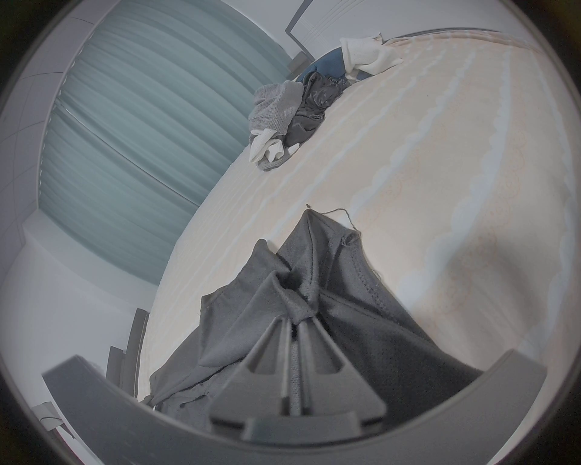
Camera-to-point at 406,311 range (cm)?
6.8 cm.
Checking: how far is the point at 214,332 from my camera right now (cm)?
15.1 cm.
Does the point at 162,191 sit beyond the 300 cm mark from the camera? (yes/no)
No.
